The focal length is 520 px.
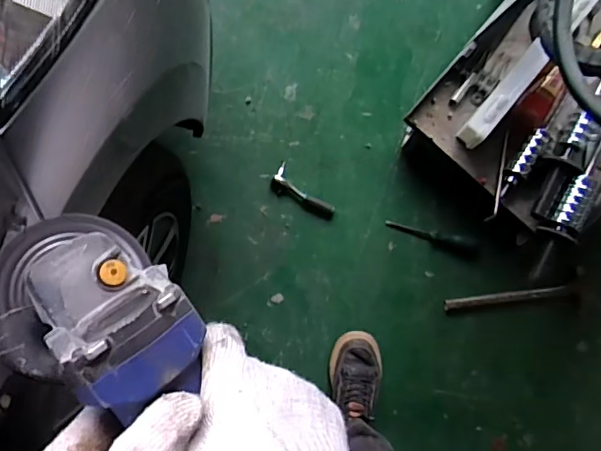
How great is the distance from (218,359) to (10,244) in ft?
0.507

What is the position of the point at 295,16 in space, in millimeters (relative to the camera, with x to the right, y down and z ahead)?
(-11, -428, 1070)

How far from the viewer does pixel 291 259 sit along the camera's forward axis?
43.61 inches

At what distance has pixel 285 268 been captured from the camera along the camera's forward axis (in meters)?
1.108

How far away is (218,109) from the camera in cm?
107.3

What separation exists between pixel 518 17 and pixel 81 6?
0.860m

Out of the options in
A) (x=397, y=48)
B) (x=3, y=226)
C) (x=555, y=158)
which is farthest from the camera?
(x=397, y=48)

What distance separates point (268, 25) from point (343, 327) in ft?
2.144

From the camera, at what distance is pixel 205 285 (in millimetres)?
1111

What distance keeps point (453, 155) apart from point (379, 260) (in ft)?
0.895

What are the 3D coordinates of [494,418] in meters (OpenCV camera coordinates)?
(0.431, 0.429, 1.155)

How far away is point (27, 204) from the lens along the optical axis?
334 millimetres

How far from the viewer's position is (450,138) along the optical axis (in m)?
0.995

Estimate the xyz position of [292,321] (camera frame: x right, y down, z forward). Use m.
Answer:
(-0.018, 0.207, 1.122)

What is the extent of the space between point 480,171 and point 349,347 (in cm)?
44.3

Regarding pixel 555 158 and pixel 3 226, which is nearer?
pixel 3 226

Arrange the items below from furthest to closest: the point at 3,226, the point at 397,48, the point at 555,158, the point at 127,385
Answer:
the point at 397,48
the point at 555,158
the point at 3,226
the point at 127,385

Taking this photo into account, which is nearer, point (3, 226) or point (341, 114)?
point (3, 226)

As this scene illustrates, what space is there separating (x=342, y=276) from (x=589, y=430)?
656mm

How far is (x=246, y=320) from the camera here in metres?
1.124

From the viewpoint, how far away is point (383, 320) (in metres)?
1.138

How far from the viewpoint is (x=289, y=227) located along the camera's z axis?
1.100 metres
